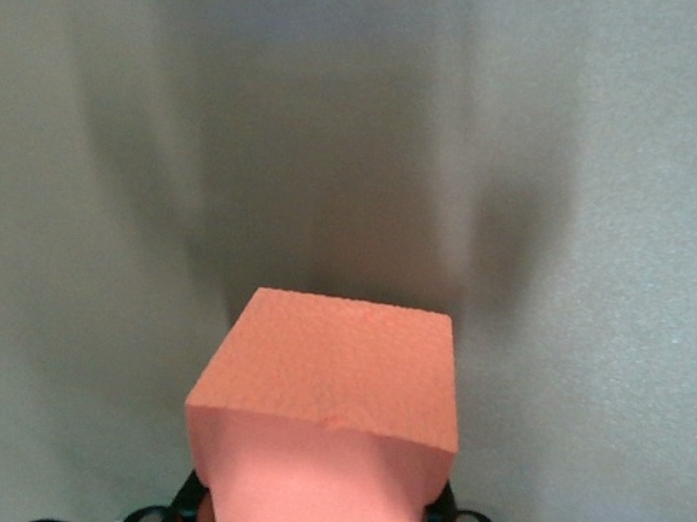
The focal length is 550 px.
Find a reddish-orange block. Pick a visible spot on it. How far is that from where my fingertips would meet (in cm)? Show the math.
Where the fingertips would meet: pixel (324, 490), depth ~ 16.4 cm
Reddish-orange block: pixel (320, 407), depth ~ 12.3 cm
Forward = object depth - fingertip depth = 12.3 - 16.4 = -4.1 cm
Right of the fingertips ~ 0.2 cm
Down from the fingertips ~ -3.4 cm
Distance = sqrt(forward**2 + right**2 + down**2) = sqrt((-4.1)**2 + 0.2**2 + (-3.4)**2) = 5.3 cm
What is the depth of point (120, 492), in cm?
24.4
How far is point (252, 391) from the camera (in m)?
0.125
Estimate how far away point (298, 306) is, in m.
0.161
